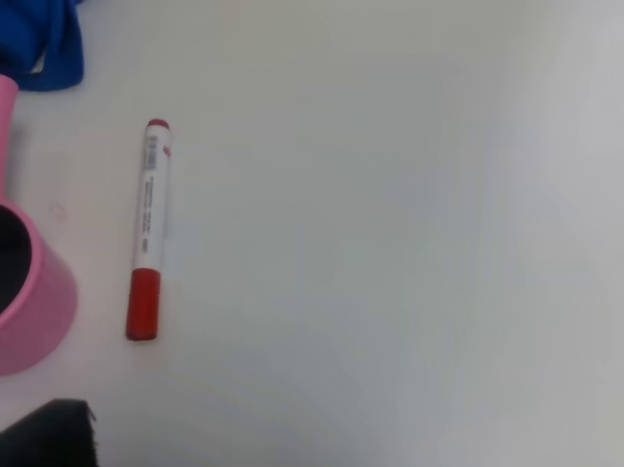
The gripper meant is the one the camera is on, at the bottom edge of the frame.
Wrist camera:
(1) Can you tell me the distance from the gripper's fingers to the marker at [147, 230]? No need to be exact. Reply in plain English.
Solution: The gap is 31 centimetres.
